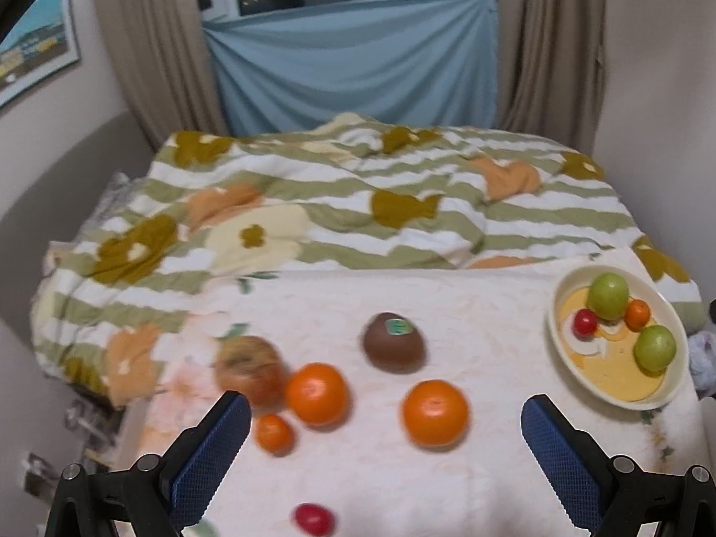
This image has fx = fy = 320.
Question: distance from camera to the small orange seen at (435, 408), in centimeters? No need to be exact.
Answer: 24 cm

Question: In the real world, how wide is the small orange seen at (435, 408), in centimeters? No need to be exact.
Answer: 5 cm

